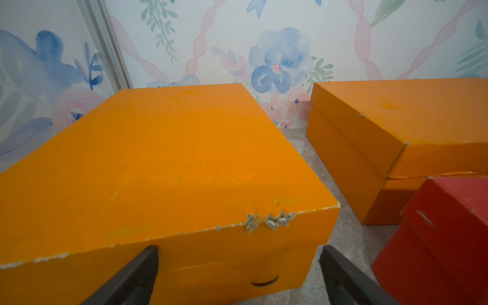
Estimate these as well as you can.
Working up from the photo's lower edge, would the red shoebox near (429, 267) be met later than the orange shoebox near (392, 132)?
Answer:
No.
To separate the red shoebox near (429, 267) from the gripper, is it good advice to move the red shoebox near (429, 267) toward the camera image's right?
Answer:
Yes.
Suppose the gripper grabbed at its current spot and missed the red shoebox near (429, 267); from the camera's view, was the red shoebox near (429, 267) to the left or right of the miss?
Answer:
Right.
